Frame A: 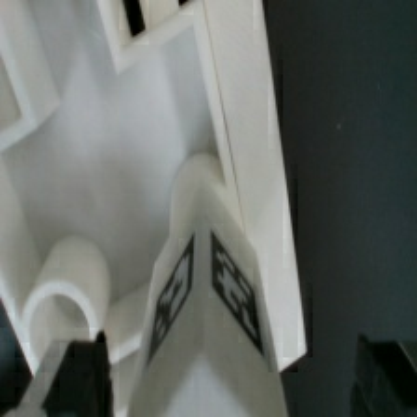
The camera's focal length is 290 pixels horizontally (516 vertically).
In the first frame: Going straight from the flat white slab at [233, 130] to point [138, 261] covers 6.9 centimetres.
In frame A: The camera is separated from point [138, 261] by 15.6 centimetres.
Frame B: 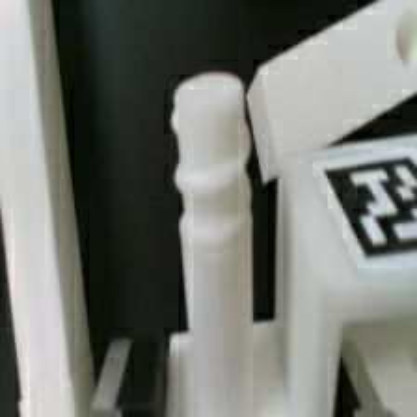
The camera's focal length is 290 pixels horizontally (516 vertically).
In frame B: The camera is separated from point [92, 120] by 16.2 centimetres.
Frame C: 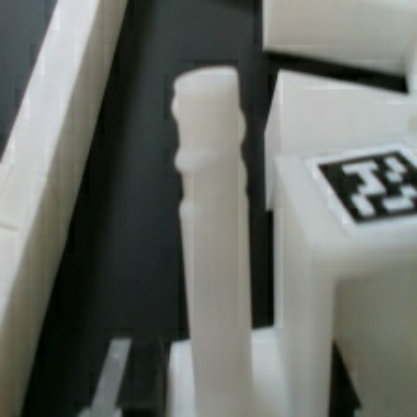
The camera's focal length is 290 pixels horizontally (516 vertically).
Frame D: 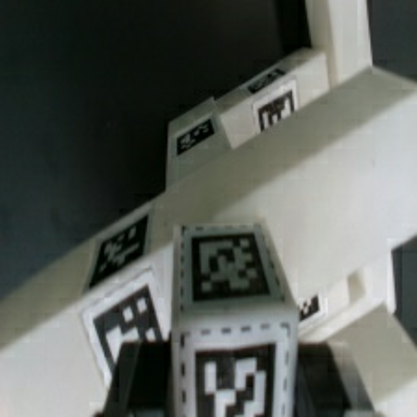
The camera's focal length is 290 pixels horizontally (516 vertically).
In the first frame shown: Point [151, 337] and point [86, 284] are 5.6 centimetres apart.
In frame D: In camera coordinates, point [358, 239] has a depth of 10.6 centimetres.
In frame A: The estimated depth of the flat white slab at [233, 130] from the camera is 11.9 centimetres.
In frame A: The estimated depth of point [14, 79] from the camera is 10.8 centimetres.
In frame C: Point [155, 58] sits 19.4 centimetres from the camera.
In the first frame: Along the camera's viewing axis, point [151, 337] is 9.1 centimetres out.
